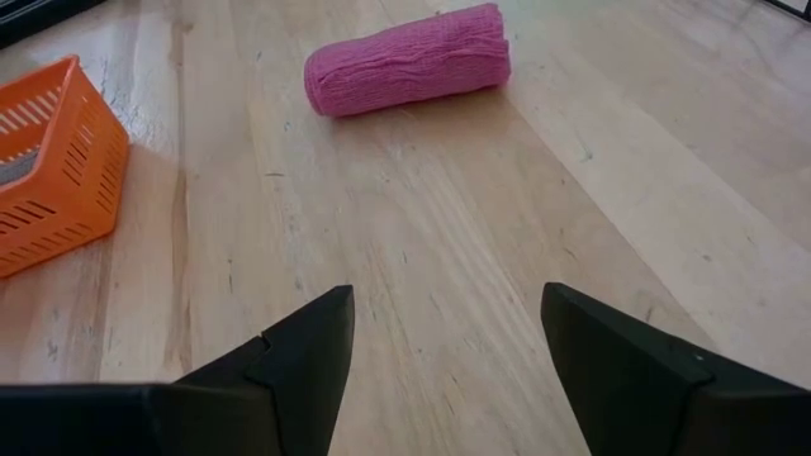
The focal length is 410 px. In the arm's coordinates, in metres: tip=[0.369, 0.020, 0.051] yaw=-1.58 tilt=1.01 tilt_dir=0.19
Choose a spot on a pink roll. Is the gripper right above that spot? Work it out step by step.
Pink roll: pixel (406, 60)
Spot straight below the gripper: (474, 361)
Error right in the image: about -0.014 m
Error up in the image: about 0.143 m
Image right, in the arm's axes = (cos(yaw), sin(yaw)) = (cos(-1.58), sin(-1.58)) = (-0.009, -1.000)
Image up, in the arm's axes = (-sin(yaw), cos(yaw)) = (1.000, -0.009)
Move = error right * image right + error up * image up = -0.014 * (-0.009, -1.000) + 0.143 * (1.000, -0.009) = (0.143, 0.013) m
Target = tip + move = (0.369, 0.020) + (0.143, 0.013) = (0.512, 0.033) m
Length of the move = sqrt(0.143^2 + 0.013^2) = 0.144 m
Lined up (within 0.02 m)? 0.144 >= 0.02, so no
